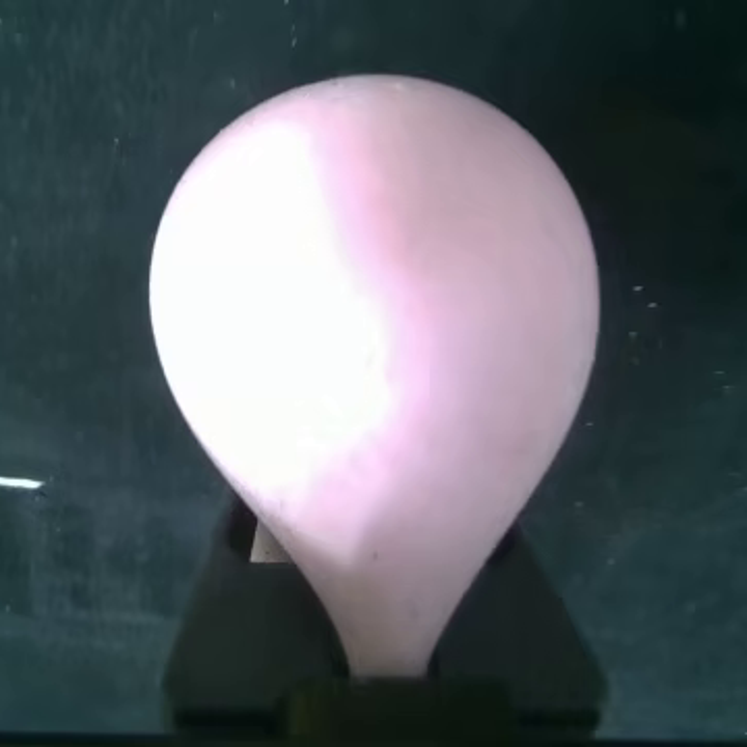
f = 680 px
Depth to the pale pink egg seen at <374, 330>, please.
The pale pink egg seen at <374, 330> sits 73 millimetres from the camera.
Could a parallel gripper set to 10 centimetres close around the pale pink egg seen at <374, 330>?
Yes
